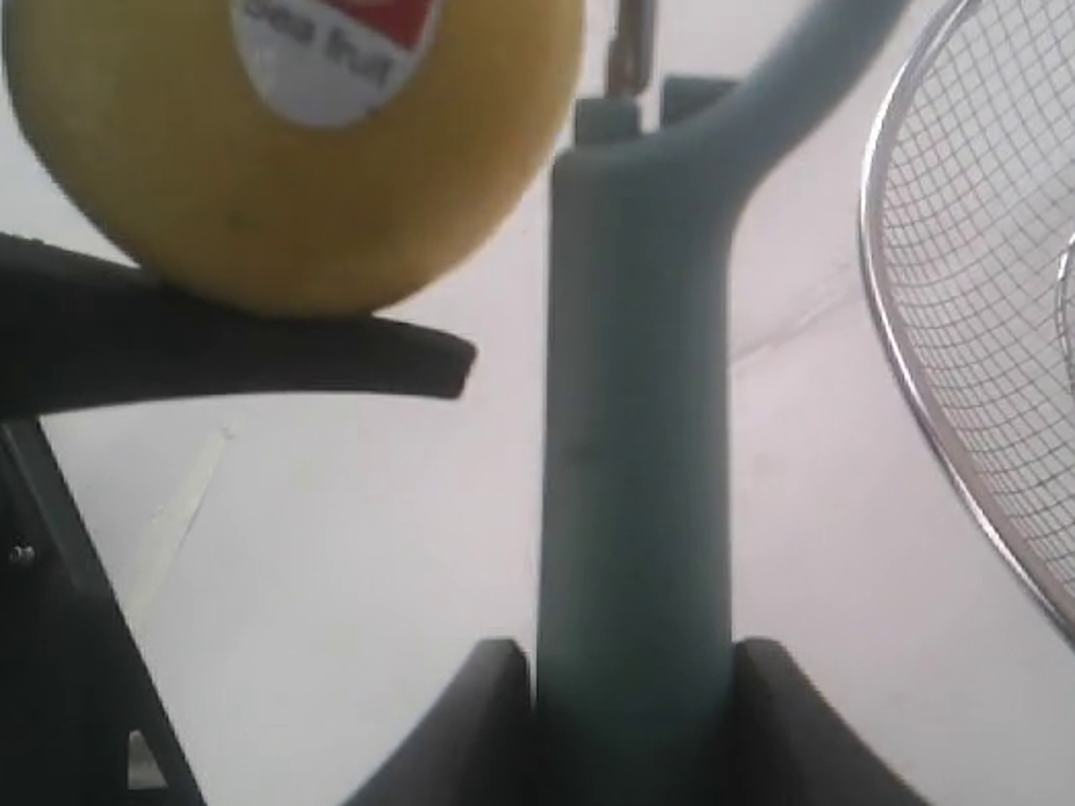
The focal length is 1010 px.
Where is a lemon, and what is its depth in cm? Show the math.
Position in the image: (288, 155)
Endpoints: (40, 158), (545, 158)
Apparent span = 545 - 40 = 505 px
Physical span ≈ 5.2 cm
Distance = focal length * physical span / apparent span = 1010 * 5.2 / 505 = 10.4 cm
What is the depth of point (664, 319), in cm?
10.5
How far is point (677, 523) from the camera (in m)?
0.104
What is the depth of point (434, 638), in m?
0.353
